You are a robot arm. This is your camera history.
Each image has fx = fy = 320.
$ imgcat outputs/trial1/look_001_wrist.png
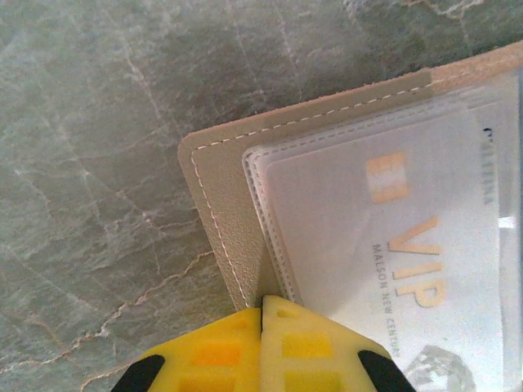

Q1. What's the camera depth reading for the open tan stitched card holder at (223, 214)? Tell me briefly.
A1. Depth: 3.2 inches.

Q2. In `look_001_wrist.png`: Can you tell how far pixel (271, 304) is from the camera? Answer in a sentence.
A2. I'd say 3.3 inches.

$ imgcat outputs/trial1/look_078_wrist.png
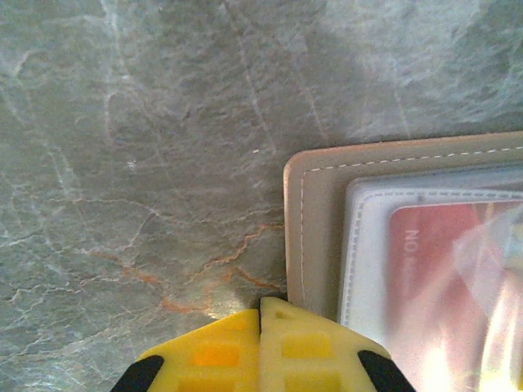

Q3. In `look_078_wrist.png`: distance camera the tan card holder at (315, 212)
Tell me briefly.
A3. Looks like 3.0 inches.

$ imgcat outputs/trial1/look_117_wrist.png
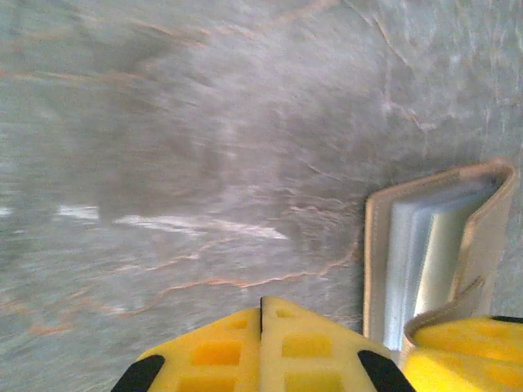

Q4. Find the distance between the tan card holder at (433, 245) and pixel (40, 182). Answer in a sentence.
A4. My estimate is 6.9 inches.

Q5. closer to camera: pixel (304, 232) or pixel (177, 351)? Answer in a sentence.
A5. It looks like pixel (177, 351) is nearer.

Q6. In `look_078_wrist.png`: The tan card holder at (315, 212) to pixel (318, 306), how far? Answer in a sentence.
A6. My estimate is 1.2 inches.

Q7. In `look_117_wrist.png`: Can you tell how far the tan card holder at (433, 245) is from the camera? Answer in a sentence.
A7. That's 6.3 inches.

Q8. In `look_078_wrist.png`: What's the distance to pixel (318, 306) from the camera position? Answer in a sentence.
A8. The depth is 3.5 inches.

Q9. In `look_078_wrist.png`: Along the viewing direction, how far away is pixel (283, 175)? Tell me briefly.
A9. Roughly 2.9 inches from the viewpoint.

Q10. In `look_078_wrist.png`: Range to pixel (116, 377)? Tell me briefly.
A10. 4.0 inches.

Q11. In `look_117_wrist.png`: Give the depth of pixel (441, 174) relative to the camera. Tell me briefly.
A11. About 6.6 inches from the camera.

